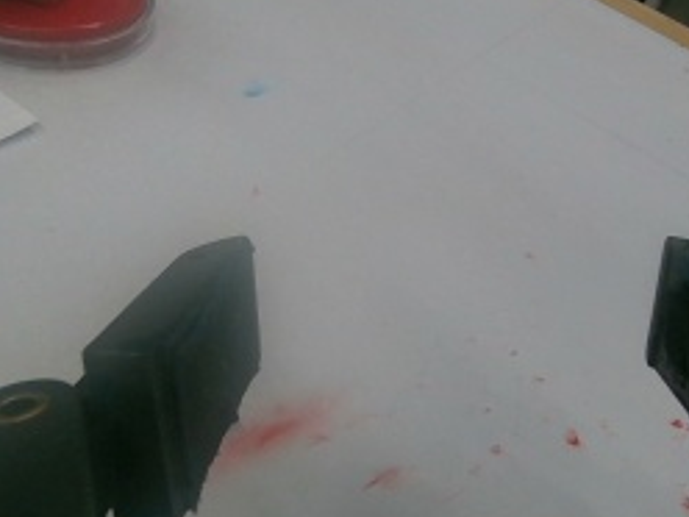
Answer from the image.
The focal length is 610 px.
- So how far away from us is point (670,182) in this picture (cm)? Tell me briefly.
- 26.9 centimetres or so.
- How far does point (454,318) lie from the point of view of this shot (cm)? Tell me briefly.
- That's 19.4 centimetres.
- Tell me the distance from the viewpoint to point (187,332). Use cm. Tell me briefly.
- About 7.3 centimetres from the camera.
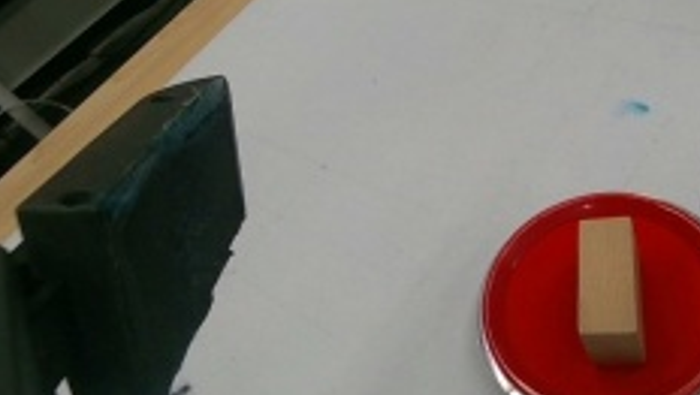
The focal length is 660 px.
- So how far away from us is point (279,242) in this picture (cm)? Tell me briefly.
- 28.7 centimetres or so.
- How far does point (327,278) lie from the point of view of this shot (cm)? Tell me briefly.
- That's 26.3 centimetres.
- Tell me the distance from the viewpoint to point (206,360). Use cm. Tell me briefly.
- About 26.6 centimetres from the camera.
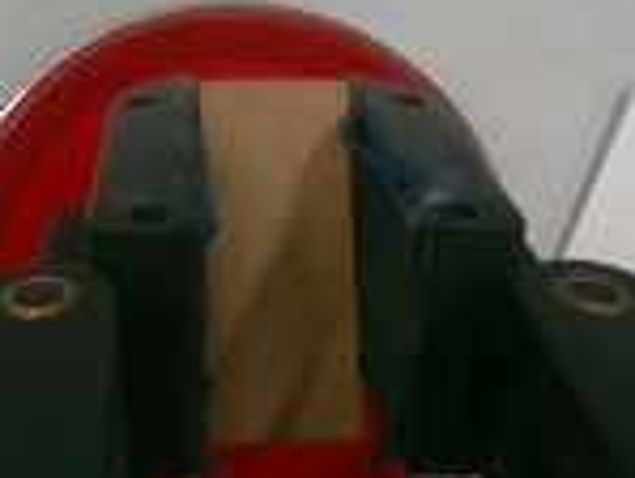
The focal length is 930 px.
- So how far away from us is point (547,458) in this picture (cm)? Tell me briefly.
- 7.6 centimetres or so.
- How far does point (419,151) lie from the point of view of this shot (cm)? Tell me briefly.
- That's 9.1 centimetres.
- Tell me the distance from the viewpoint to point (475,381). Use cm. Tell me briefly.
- About 8.7 centimetres from the camera.
